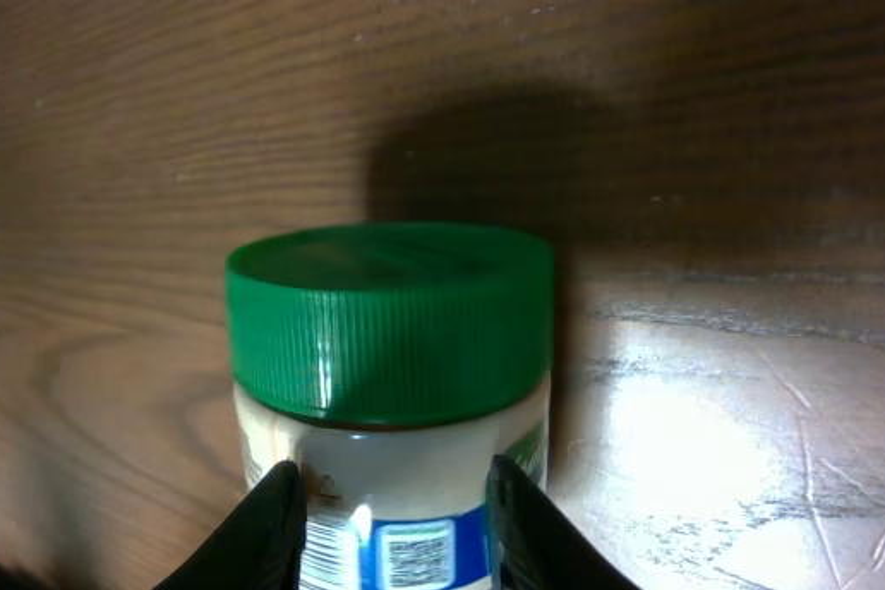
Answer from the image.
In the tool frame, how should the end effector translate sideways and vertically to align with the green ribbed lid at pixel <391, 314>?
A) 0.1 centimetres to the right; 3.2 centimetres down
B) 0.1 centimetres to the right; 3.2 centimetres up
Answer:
B)
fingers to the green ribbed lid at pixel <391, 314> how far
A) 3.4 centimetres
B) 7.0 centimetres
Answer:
A)
